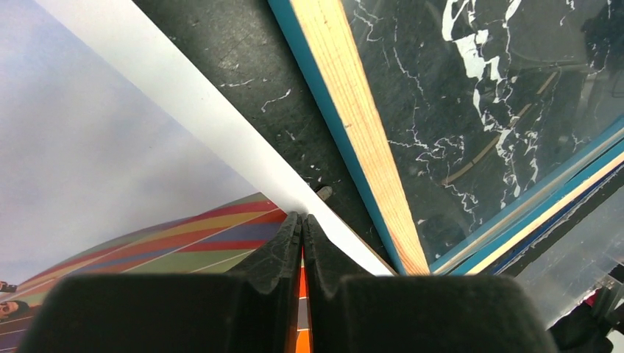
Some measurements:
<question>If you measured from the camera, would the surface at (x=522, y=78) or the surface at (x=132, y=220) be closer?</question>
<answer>The surface at (x=132, y=220).</answer>
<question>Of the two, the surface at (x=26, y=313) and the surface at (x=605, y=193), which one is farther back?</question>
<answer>The surface at (x=605, y=193).</answer>
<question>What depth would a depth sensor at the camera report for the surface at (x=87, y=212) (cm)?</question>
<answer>11 cm.</answer>
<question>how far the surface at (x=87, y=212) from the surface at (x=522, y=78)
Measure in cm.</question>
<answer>22 cm.</answer>
